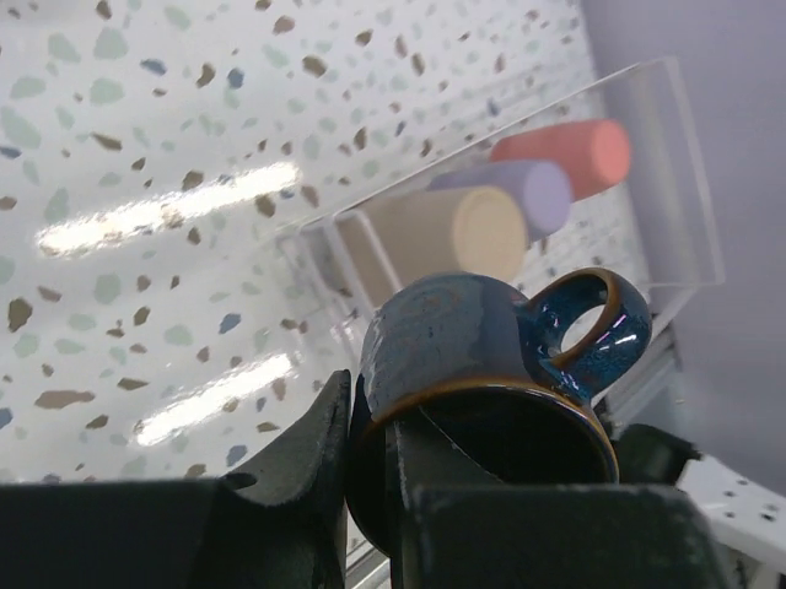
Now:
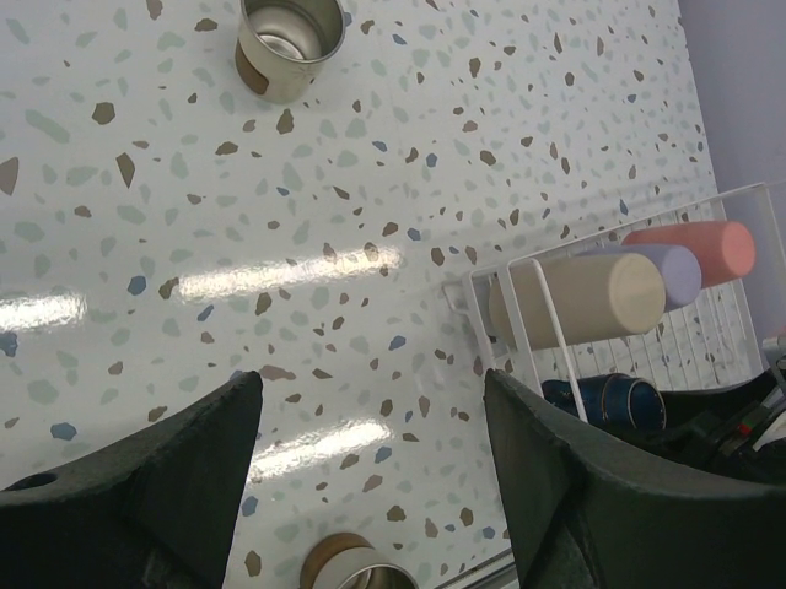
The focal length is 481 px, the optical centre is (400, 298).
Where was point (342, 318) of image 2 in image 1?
[146, 308]
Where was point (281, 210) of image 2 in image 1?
[15, 180]
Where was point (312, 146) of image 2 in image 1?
[43, 78]
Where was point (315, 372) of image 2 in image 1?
[121, 383]
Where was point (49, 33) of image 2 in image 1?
out of view
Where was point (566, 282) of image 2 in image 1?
[406, 232]
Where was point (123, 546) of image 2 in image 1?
on the gripper
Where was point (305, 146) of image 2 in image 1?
[30, 79]
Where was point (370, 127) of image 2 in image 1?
[132, 39]
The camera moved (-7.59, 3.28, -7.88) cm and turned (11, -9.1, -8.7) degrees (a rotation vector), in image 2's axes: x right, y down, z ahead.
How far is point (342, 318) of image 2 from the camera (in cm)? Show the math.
Match in image 1: (146, 308)
Lens distortion: small
Corrected for the turn = (146, 308) rotated by (-11, 9.1, 8.7) degrees = (228, 367)
Disparity in x = 228 - 342 = -114 px
Pixels from centre = 228 - 400 = -172 px
Depth = (focal length * move right - pixels from centre * move ahead) / disparity = (481 * (-7.59) - (-172) * (-7.88)) / (-114) = (-3650.79 - 1355.36) / (-114) = -5006.15 / (-114) = 43.9 cm
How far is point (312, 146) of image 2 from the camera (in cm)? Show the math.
Match in image 1: (43, 78)
Lens distortion: small
Corrected for the turn = (43, 78) rotated by (-11, 9.1, 8.7) degrees = (193, 158)
Disparity in x = 193 - 312 = -119 px
Pixels from centre = 193 - 400 = -207 px
Depth = (focal length * move right - pixels from centre * move ahead) / disparity = (481 * (-7.59) - (-207) * (-7.88)) / (-119) = (-3650.79 - 1631.16) / (-119) = -5281.95 / (-119) = 44.4 cm
